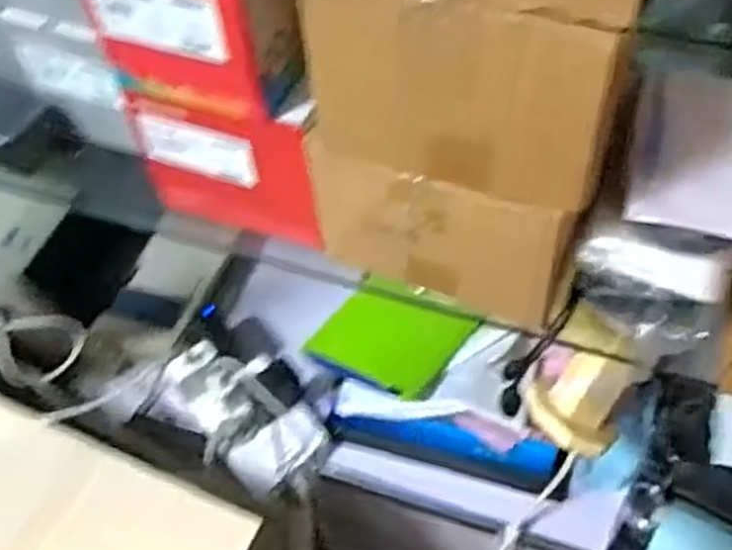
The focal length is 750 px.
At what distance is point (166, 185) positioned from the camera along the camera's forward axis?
0.624 m

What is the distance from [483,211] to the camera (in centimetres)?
48.1

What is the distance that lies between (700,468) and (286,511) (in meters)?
0.433

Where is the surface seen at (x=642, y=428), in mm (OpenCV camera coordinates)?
(308, 162, 842)

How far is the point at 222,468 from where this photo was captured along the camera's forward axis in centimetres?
89.7

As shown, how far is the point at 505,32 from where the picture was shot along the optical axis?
0.359 meters

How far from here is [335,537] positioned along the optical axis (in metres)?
1.100

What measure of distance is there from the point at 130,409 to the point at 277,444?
0.684ft

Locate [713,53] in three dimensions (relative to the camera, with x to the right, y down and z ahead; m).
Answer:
(0.369, -0.233, 0.733)

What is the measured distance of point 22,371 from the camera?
2.663 ft

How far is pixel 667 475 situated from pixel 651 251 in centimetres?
32.6

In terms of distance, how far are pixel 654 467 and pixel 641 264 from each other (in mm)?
315

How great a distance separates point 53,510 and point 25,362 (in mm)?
145

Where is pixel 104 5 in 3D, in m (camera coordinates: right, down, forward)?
(-0.160, -0.169, 0.460)

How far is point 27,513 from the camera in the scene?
0.763m

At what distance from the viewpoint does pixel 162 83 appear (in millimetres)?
515

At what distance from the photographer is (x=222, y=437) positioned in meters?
0.873

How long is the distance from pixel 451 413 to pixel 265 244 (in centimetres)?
38.7
